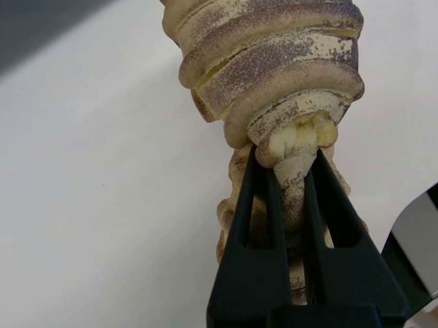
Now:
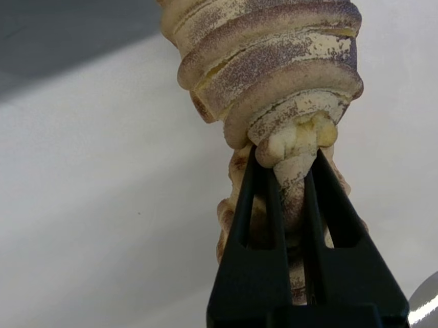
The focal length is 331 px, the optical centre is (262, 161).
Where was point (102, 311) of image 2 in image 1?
[89, 281]
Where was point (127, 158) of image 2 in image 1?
[85, 137]
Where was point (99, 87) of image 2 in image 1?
[49, 77]
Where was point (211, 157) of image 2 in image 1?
[162, 123]
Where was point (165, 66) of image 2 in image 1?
[104, 47]
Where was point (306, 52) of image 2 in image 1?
moved
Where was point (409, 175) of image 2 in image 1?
[362, 108]
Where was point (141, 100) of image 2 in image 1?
[88, 82]
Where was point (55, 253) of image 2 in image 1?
[37, 233]
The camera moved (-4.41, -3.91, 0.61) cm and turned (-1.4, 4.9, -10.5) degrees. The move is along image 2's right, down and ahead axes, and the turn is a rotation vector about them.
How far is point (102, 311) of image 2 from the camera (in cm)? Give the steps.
Match in image 1: (89, 281)
Lens distortion: small
With the camera's turn undone = (89, 281) rotated by (1.4, -4.9, 10.5) degrees = (33, 240)
Parallax in y = 240 − 311 = -71 px
Pixels from centre = 240 − 161 = 79 px
Depth = (focal length × move down − pixels from centre × move ahead) / parallax = (331 × (-3.91) − 79 × 0.61) / (-71) = (-1294.21 − 48.19) / (-71) = -1342.4 / (-71) = 18.9 cm
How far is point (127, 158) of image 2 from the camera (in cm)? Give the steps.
Match in image 1: (85, 137)
Lens distortion: small
With the camera's turn undone = (85, 137) rotated by (1.4, -4.9, 10.5) degrees = (55, 91)
Parallax in x = 55 − 127 = -72 px
Pixels from centre = 55 − 262 = -207 px
Depth = (focal length × move right − pixels from centre × move ahead) / parallax = (331 × (-4.41) − (-207) × 0.61) / (-72) = (-1459.71 − (-126.27)) / (-72) = -1333.44 / (-72) = 18.5 cm
